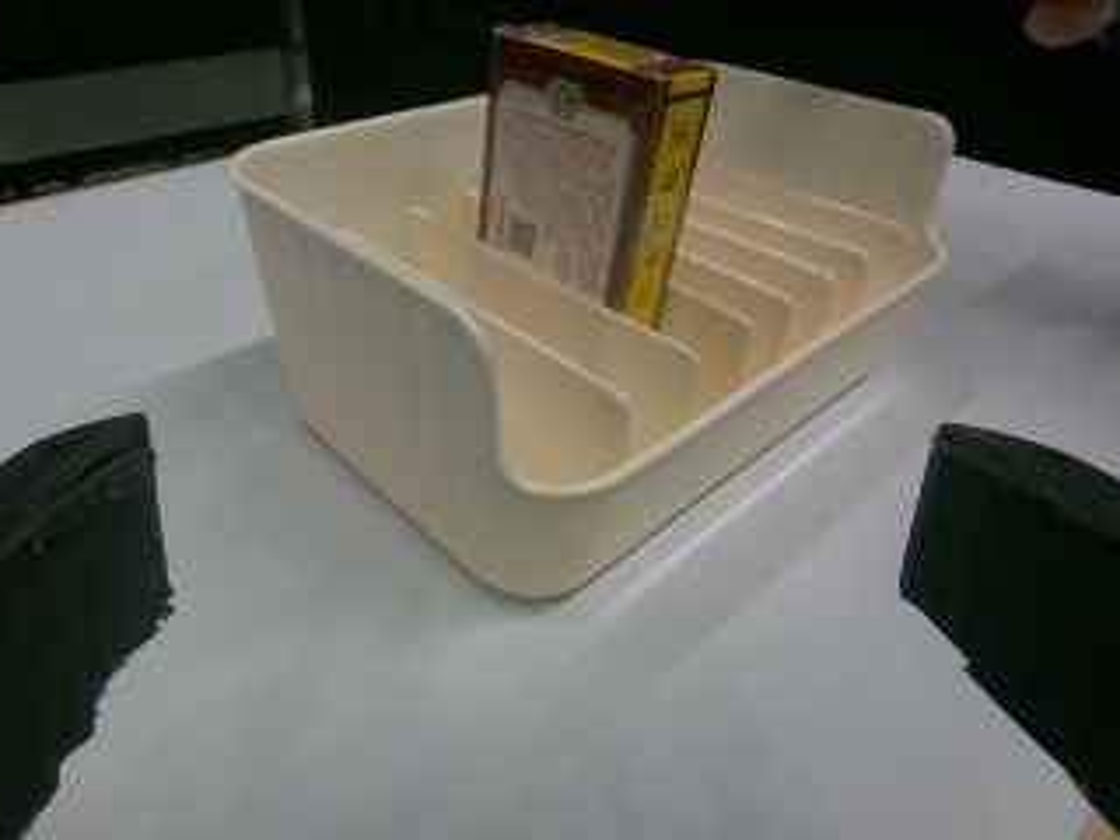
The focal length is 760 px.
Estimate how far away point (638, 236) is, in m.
0.217
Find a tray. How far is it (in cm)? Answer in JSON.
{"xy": [540, 421], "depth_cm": 20.9}
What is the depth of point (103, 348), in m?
0.311
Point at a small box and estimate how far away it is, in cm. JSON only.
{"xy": [600, 103], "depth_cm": 20.5}
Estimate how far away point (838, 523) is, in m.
0.242
